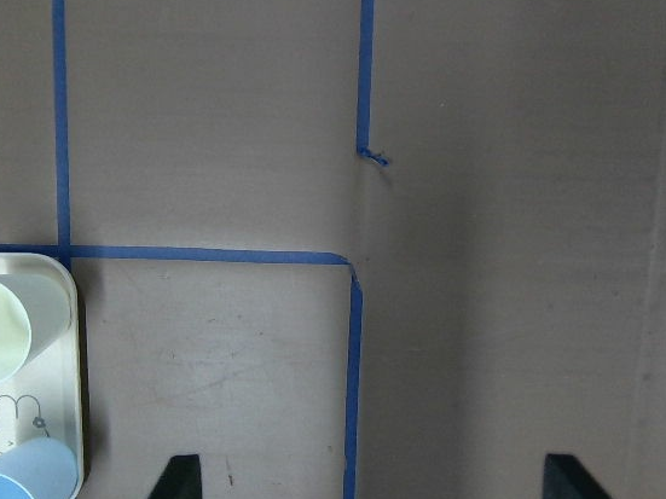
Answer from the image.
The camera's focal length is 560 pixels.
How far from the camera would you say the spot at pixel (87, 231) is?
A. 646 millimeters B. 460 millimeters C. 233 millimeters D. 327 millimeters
B.

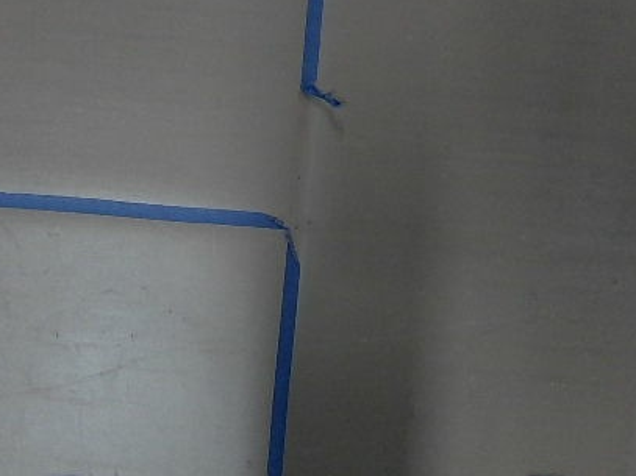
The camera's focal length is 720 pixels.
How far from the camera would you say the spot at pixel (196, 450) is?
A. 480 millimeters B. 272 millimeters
A.

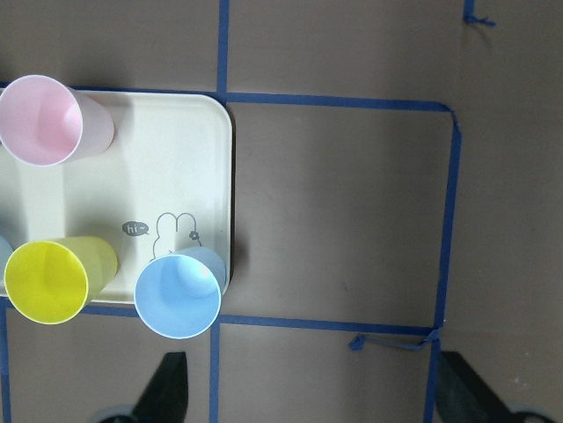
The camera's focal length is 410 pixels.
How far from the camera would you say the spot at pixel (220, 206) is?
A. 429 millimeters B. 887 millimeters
A.

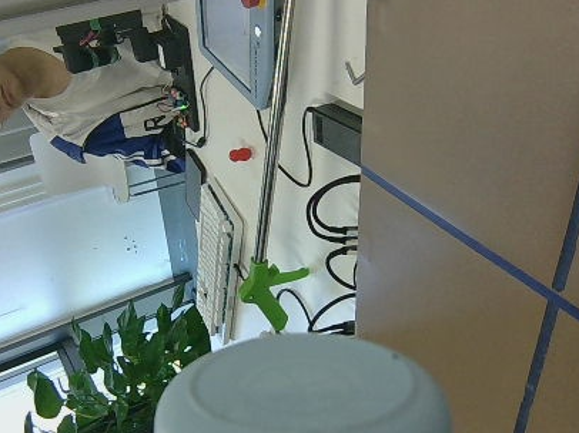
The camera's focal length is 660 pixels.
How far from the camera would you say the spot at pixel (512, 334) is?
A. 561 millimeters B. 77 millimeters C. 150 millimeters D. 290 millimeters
A.

